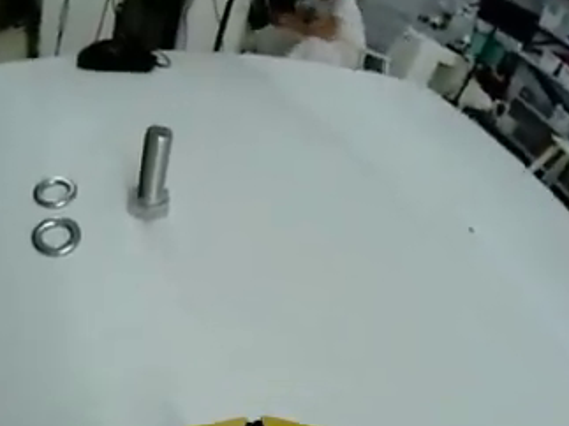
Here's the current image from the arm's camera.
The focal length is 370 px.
Operator: please estimate depth for the point at (413, 275)
(1) 54.8 cm
(2) 32.4 cm
(3) 19.2 cm
Robot: 2
Operator: If I'm looking through this camera, how far away is the point at (432, 69)?
(1) 344.4 cm
(2) 536.3 cm
Robot: 1
Operator: Compared with the point at (432, 11), is the point at (550, 154) closer to the camera?
(1) No
(2) Yes
Robot: 2
Operator: hey which is further back, the point at (187, 242) or the point at (37, 402)
(1) the point at (37, 402)
(2) the point at (187, 242)
Robot: 2
Operator: how far between the point at (413, 275) and the point at (550, 154)
(1) 441.7 cm
(2) 294.7 cm
Robot: 2
